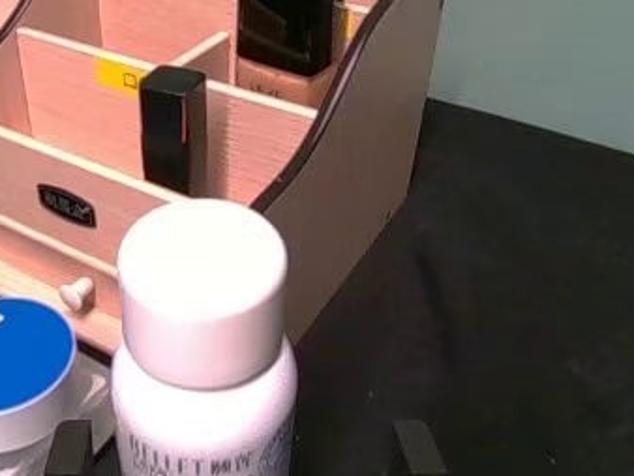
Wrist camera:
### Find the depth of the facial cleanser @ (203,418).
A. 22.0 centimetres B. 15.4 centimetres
B

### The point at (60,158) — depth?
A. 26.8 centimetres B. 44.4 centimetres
A

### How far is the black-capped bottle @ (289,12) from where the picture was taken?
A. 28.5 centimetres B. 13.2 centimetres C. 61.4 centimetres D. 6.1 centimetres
A

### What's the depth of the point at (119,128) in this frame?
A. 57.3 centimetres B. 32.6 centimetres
B

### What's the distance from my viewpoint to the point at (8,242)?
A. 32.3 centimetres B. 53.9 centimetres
A

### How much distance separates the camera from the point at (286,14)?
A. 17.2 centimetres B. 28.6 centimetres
B

